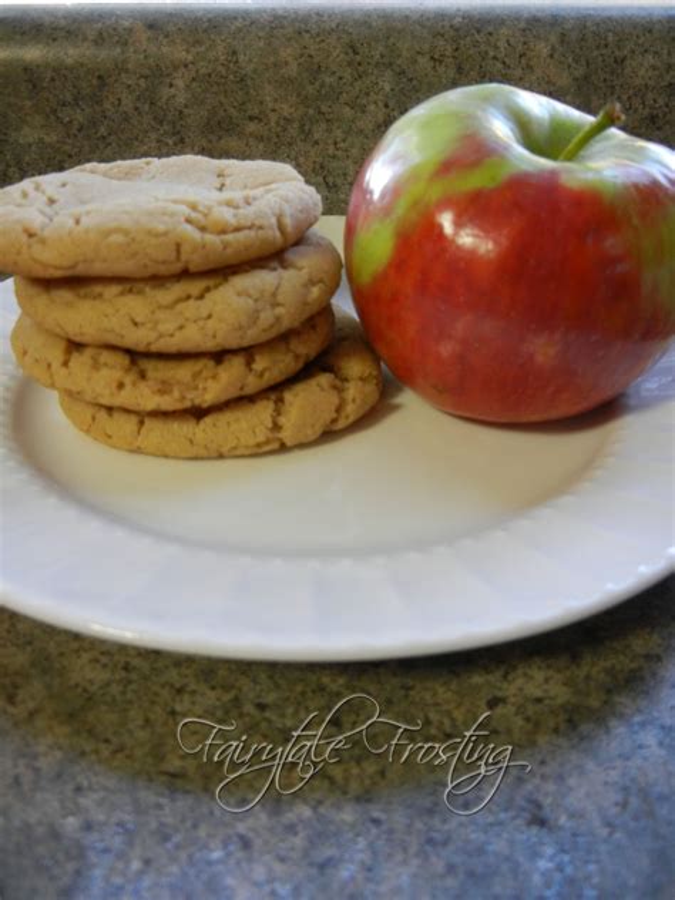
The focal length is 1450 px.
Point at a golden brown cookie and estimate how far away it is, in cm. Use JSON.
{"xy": [251, 416], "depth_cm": 33.9}
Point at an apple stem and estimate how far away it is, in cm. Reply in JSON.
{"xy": [594, 130], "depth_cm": 33.6}
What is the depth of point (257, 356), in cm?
33.7
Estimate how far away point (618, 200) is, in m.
0.320
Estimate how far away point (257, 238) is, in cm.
32.4
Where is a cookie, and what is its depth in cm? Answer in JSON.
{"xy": [188, 302], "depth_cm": 32.1}
